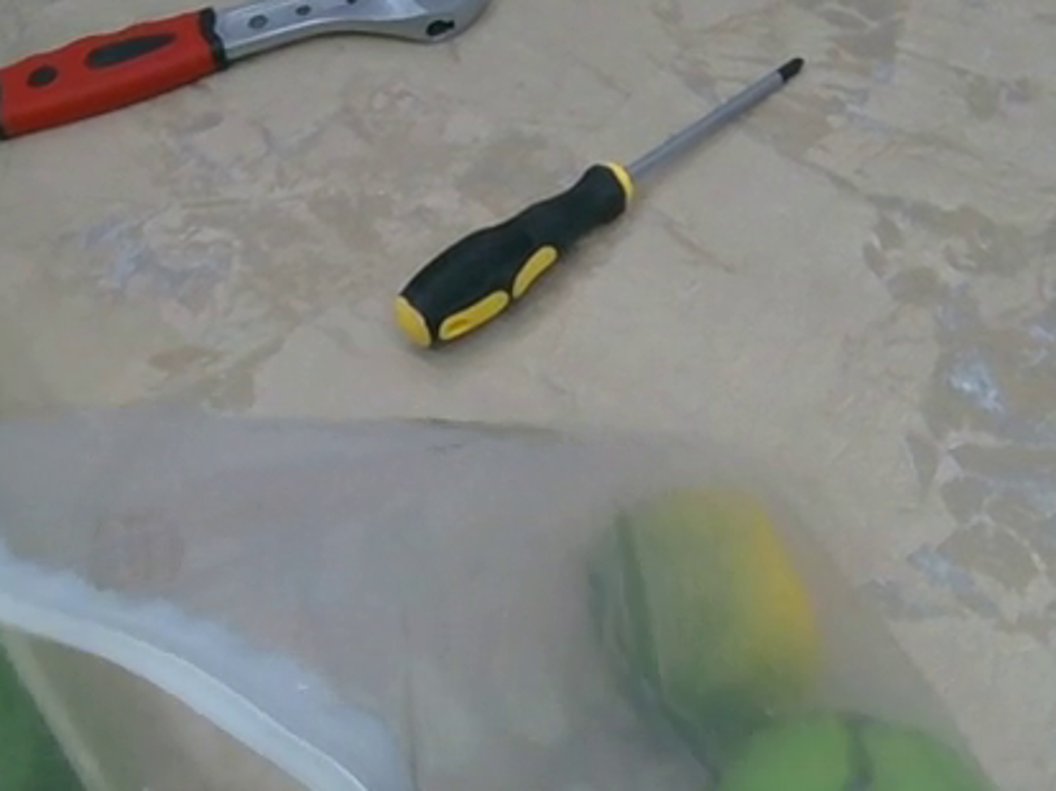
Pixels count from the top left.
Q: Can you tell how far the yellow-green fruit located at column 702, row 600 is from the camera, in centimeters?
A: 36.1
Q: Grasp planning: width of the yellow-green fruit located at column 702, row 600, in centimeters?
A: 6.8
